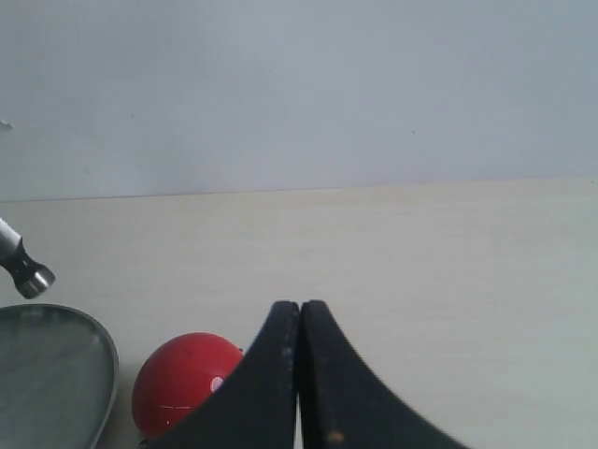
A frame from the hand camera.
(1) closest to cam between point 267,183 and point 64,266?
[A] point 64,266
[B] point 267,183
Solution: A
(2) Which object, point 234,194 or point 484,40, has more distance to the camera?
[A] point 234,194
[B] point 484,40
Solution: A
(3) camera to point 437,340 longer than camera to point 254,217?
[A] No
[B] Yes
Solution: A
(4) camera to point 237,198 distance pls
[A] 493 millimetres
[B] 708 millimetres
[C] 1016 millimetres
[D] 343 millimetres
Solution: B
